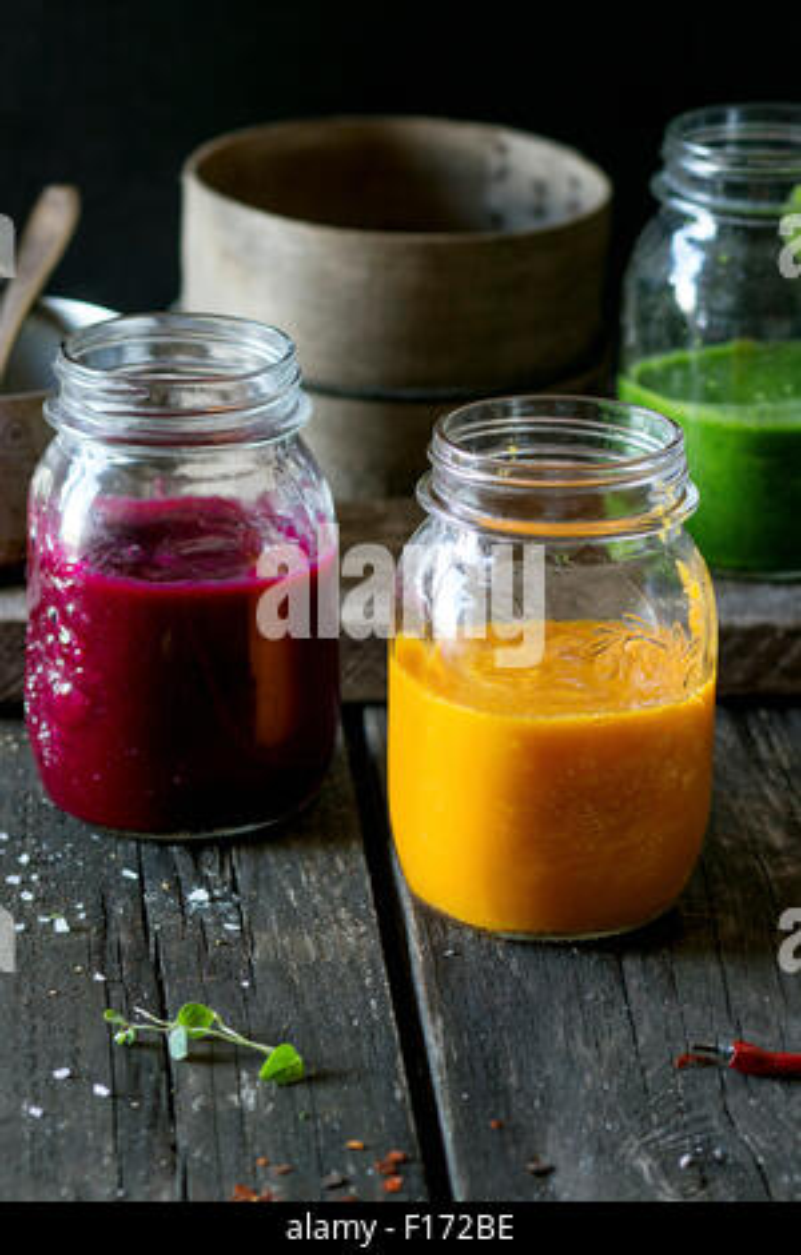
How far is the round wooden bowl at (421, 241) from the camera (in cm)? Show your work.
Edge pixels: (181, 252), (608, 252)
Actual size ~ 13.1 cm
Size in pixels = 608 - 181 = 427 px
Focal length ~ 2820 px
Distance from the camera = focal length * actual size / size in pixels = 2820 * 13.1 / 427 = 86.5 cm
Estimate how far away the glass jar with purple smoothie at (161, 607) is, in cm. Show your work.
Edge pixels: (181, 314), (181, 837)
Actual size ~ 13.2 cm
Size in pixels = 837 - 314 = 523 px
Distance from the camera = focal length * actual size / size in pixels = 2820 * 13.2 / 523 = 71.2 cm
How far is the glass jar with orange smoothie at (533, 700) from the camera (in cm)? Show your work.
Edge pixels: (550, 397), (550, 939)
Actual size ~ 13.0 cm
Size in pixels = 939 - 397 = 542 px
Distance from the camera = focal length * actual size / size in pixels = 2820 * 13.0 / 542 = 67.6 cm
